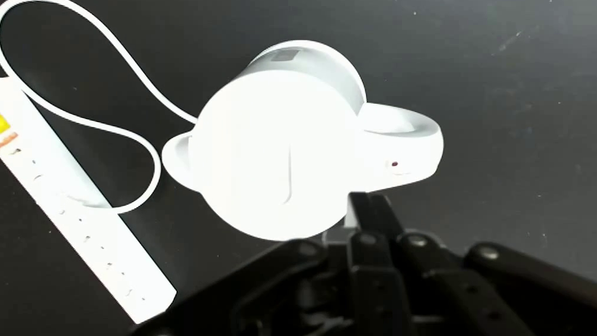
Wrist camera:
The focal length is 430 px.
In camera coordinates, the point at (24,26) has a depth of 46.1 cm.
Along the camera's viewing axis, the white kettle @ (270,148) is 29.1 cm out.
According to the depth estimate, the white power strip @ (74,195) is 49.1 cm from the camera.
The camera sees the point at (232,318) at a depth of 9.3 cm.
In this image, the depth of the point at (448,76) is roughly 43.8 cm.
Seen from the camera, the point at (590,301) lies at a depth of 10.1 cm.
